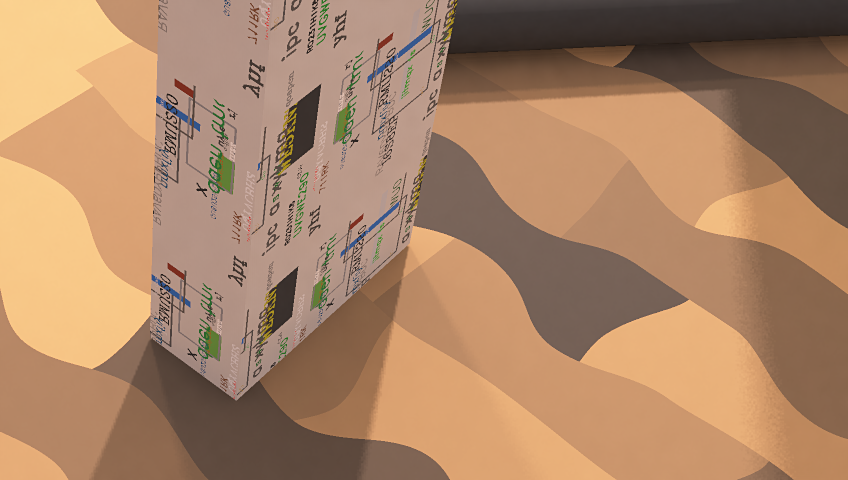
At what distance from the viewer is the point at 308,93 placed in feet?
1.478

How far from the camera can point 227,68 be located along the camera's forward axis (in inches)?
17.06

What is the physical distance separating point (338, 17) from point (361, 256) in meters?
0.124

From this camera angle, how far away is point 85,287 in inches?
21.62

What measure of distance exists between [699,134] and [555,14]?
2.70 inches

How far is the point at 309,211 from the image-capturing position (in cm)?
49.4

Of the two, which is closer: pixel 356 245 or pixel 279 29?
pixel 279 29

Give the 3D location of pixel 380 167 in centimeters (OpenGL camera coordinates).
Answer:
(-1.3, 2.2, -52.0)

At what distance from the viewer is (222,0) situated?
0.419 metres

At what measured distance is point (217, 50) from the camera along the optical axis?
432mm

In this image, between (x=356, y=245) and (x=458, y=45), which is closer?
(x=356, y=245)

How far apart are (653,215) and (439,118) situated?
0.084 m

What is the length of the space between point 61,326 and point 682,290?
20.5 cm

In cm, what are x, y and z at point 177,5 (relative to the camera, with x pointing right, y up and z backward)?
(-6.1, 5.8, -43.1)

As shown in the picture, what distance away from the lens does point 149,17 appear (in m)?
0.634

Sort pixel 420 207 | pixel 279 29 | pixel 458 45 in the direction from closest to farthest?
pixel 279 29
pixel 420 207
pixel 458 45

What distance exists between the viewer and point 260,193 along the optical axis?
460mm

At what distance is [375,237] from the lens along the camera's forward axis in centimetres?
54.9

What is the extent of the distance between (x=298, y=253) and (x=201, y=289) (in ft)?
0.098

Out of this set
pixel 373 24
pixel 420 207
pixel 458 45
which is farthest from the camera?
pixel 458 45

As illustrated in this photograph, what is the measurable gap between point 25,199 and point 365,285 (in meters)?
0.116

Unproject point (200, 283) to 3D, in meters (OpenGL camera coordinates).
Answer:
(-0.065, -0.013, -0.501)
